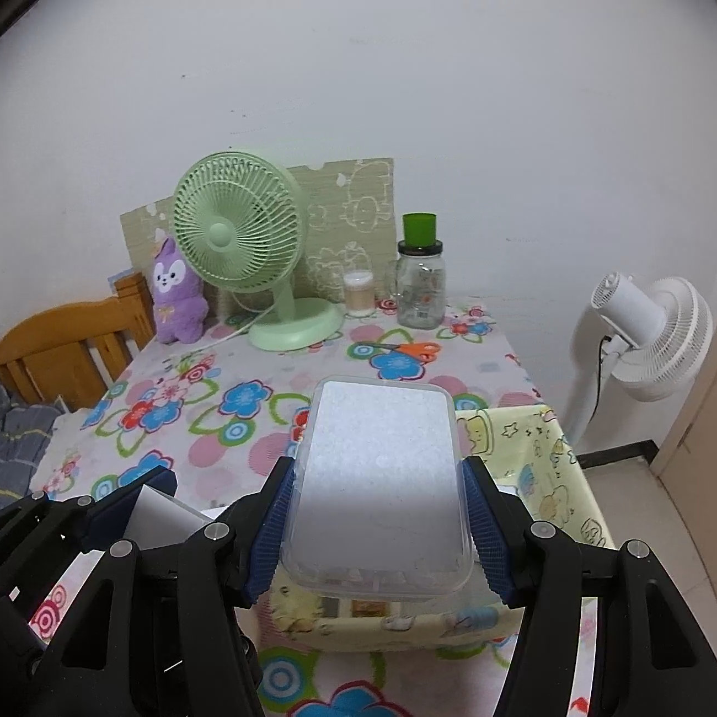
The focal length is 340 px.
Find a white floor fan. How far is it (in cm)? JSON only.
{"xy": [652, 336], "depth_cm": 51.2}
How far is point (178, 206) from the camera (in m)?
0.38
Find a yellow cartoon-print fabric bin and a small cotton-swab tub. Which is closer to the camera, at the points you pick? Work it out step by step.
Yellow cartoon-print fabric bin: at (554, 486), depth ≈ 21.7 cm
Small cotton-swab tub: at (358, 292), depth ≈ 58.6 cm
Compare the depths: 21.7 < 58.6
Closer: yellow cartoon-print fabric bin
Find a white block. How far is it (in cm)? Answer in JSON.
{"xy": [161, 515], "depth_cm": 10.3}
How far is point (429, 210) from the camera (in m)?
0.58
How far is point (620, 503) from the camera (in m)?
0.97
